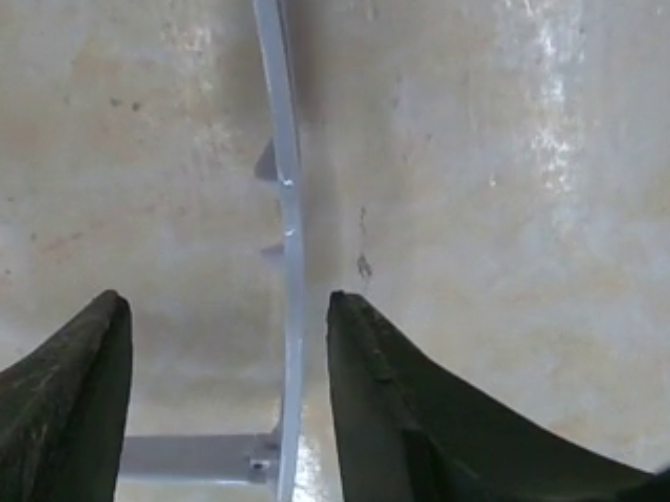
Operator: In this photo, does pixel <383, 152> lie less than 51 cm from the point the shot was taken from? Write 1 for yes and 0 for no.
Robot: 1
Operator: Camera-to-pixel <425, 43> range in cm? Tell me briefly.
Robot: Pixel <425, 43> is at a depth of 20.0 cm.
Operator: For this image, is pixel <574, 110> less than 50 cm away from the camera? Write 1 for yes and 0 for no.
Robot: 1
